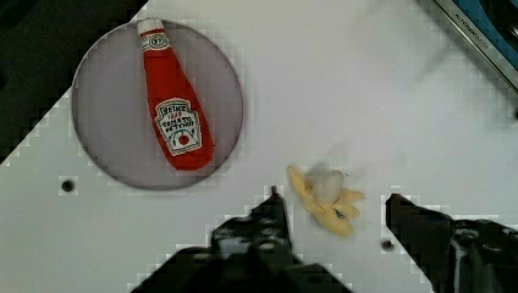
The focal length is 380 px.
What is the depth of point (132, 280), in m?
0.53
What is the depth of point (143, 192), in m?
0.54
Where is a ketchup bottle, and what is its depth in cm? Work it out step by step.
Pixel: (180, 125)
Edges: (141, 21), (196, 168)
Span in the image = √((196 - 141)² + (168 - 21)²) = 157 px
Actual span ≈ 21.5 cm
Distance = focal length × actual span / span in the image = 380 × 21.5 / 157 = 52.0 cm
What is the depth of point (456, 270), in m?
0.12
